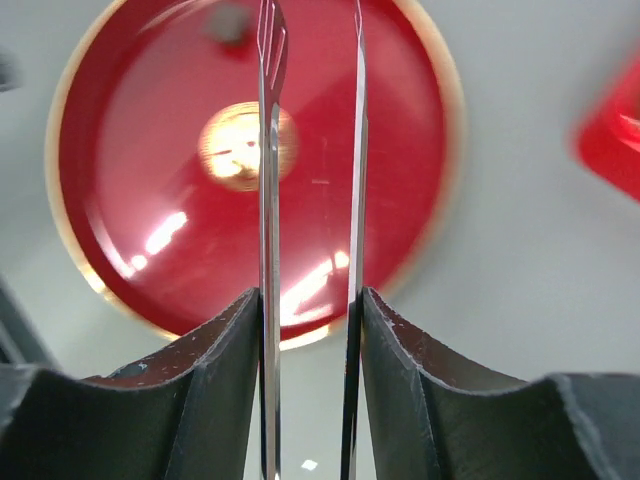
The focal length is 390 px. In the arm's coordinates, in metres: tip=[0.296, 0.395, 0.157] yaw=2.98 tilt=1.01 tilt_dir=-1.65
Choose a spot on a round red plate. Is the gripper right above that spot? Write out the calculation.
Round red plate: at (152, 150)
Where the gripper would land: (334, 295)
Offset right in the picture ~ -0.148 m
Offset up in the picture ~ 0.114 m
Picture right, in the arm's axes = (cos(yaw), sin(yaw)) = (cos(2.98), sin(2.98)) = (-0.987, 0.161)
Picture up, in the arm's axes = (-sin(yaw), cos(yaw)) = (-0.161, -0.987)
Move = offset right * picture right + offset up * picture up = -0.148 * (-0.987, 0.161) + 0.114 * (-0.161, -0.987) = (0.128, -0.136) m
Goal = tip + move = (0.296, 0.395) + (0.128, -0.136) = (0.424, 0.259) m
Length of the move = sqrt(0.128**2 + (-0.136)**2) = 0.187 m
Lined up (within 0.02 m)? 0.187 >= 0.02, so no
